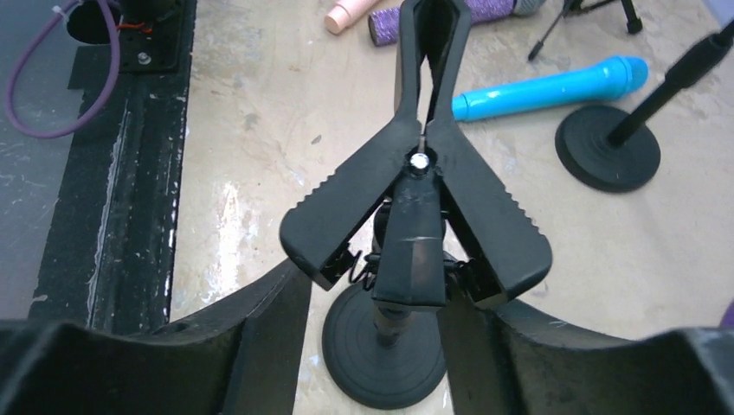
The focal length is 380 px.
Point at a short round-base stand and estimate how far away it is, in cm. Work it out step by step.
Location: (615, 169)
Opposite edges: (564, 120), (650, 179)
Size in pixels = sqrt((650 - 564)^2 + (179 - 120)^2) = 104 px
Actual size ≈ 10.6 cm
Depth = focal length * actual size / size in pixels = 380 * 10.6 / 104 = 38.7 cm
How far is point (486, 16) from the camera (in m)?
0.471
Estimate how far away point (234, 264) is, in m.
0.347
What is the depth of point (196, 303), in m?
0.331
